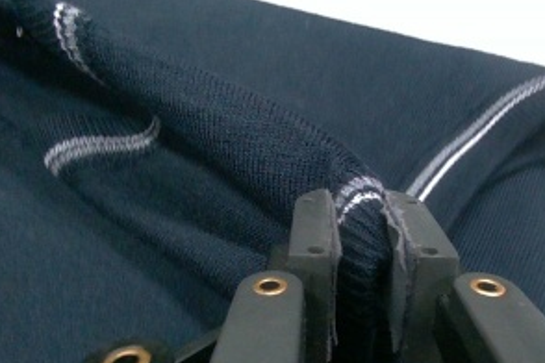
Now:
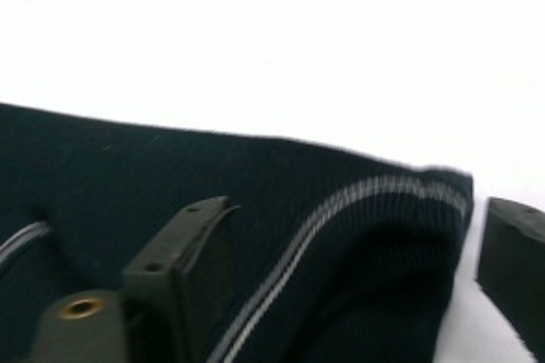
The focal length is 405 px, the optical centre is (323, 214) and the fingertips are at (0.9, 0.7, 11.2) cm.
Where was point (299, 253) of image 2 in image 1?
[496, 117]
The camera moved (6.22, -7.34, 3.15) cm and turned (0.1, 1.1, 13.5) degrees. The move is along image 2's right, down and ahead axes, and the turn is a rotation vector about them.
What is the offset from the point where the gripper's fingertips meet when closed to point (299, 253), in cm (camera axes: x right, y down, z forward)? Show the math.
In image 1: (496, 117)
Lens distortion: small
With the camera's turn undone = (496, 117) rotated by (-0.1, -1.1, -13.5) degrees = (460, 82)
Parallax in y = 82 - 253 = -171 px
Pixels from centre = 82 - 214 = -132 px
Depth = (focal length * move down - pixels from centre * move ahead) / parallax = (405 * (-7.34) - (-132) * 3.15) / (-171) = (-2972.7 - (-415.8)) / (-171) = -2556.9 / (-171) = 15.0 cm
Right of the camera = (x - centre x) * depth / focal length = (299 - 323) * 15.0 / 405 = -0.9 cm
Down from the camera = (y - centre y) * depth / focal length = (253 - 214) * 15.0 / 405 = 1.4 cm
From the fingertips = (right, down, depth) - fingertips = (-0.9, 1.4, 15.0) - (0.9, 0.7, 11.2) = (-1.8, 0.7, 3.8) cm
If I closed now, would that point be between the fingertips? no
